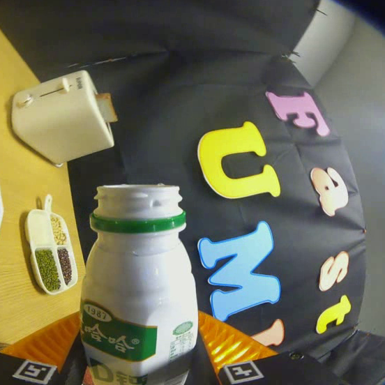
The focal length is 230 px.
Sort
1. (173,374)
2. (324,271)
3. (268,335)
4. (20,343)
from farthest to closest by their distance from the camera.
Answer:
1. (324,271)
2. (268,335)
3. (173,374)
4. (20,343)

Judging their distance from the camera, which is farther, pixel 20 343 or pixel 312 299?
pixel 312 299

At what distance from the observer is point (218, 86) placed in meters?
1.03

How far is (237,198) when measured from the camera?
870 mm

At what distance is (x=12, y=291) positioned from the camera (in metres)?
0.22

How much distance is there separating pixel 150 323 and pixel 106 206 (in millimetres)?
57

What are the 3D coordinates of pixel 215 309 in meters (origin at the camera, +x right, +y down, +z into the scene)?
(0.103, 0.478, 0.727)

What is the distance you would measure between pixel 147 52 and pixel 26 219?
1165 mm

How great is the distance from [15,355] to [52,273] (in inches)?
14.16

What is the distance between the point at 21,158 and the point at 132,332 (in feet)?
1.60

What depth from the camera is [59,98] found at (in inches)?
14.21

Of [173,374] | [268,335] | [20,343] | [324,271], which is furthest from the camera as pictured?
[324,271]

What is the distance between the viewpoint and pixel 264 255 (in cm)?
83.0

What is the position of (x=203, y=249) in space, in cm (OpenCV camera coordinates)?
(4.5, 22.5, 77.8)

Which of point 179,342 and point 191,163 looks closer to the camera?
point 179,342

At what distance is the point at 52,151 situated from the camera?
46.1 cm

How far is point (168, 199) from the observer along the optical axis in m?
0.09

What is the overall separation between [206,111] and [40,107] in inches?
29.21

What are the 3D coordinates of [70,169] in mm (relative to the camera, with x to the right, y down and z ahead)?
(-435, -107, 742)

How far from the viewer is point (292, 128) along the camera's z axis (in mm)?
1069

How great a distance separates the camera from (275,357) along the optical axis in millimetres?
69

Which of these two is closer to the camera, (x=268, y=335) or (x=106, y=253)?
(x=106, y=253)

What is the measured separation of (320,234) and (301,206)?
0.18 m
